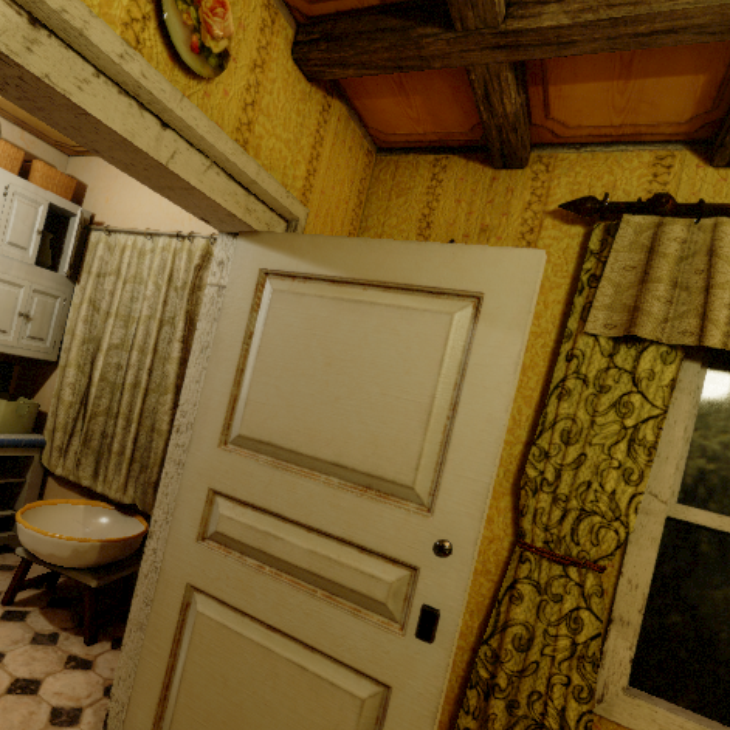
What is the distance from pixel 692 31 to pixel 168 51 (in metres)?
1.48

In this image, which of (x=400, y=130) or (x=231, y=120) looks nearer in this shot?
(x=231, y=120)

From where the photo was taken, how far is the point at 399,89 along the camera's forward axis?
2221 millimetres

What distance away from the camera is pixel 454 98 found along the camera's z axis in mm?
2214

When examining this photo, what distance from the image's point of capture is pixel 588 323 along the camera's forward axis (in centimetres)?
207

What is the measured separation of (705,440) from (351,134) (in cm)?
205

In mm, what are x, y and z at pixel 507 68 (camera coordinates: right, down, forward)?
(482, -1019, 1824)

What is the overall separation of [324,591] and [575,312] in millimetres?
1499

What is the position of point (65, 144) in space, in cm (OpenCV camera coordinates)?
(-222, -162, 356)

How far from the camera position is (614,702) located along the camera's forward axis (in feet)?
6.43

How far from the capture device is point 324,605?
1.56 metres

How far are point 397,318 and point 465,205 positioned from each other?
116 centimetres

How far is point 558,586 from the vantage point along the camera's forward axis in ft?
6.64

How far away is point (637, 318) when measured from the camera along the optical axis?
1.97m

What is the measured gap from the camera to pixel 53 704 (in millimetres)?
1959

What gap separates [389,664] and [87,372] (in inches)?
111

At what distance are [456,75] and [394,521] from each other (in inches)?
68.5

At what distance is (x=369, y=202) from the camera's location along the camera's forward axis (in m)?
2.72

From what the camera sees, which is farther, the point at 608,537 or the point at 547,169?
the point at 547,169

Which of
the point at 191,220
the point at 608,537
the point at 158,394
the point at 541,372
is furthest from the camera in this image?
the point at 191,220

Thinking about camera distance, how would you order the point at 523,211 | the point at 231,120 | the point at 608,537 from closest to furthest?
the point at 231,120
the point at 608,537
the point at 523,211

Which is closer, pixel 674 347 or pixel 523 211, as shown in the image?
pixel 674 347

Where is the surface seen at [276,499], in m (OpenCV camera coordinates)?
(-0.31, 0.47, 1.68)
